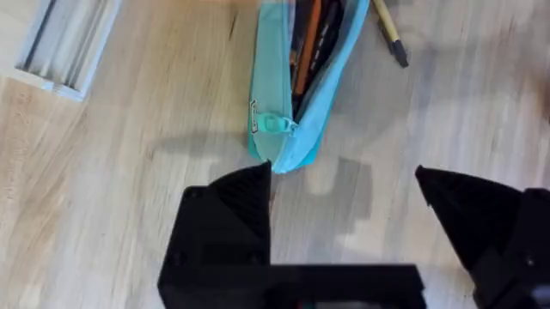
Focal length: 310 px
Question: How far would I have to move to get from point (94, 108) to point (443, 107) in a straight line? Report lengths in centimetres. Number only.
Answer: 41.5

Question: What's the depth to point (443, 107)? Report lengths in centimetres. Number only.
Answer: 38.6

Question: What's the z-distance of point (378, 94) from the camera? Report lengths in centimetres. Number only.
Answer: 38.0

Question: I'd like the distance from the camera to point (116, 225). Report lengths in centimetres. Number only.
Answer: 35.1

